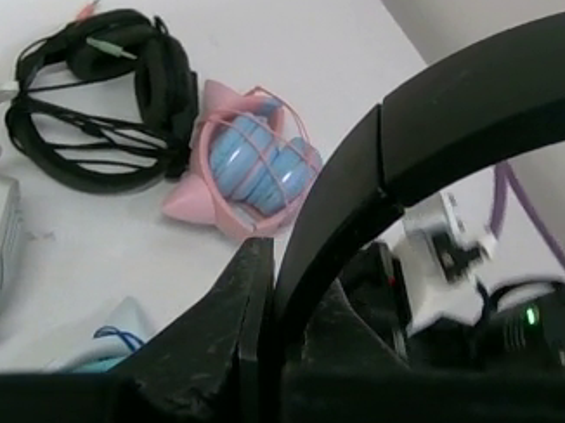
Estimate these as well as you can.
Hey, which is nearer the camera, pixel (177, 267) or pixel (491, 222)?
pixel (177, 267)
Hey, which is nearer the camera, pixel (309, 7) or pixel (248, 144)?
pixel (248, 144)
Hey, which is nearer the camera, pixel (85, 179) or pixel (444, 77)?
pixel (444, 77)
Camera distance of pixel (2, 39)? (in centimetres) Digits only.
65.8
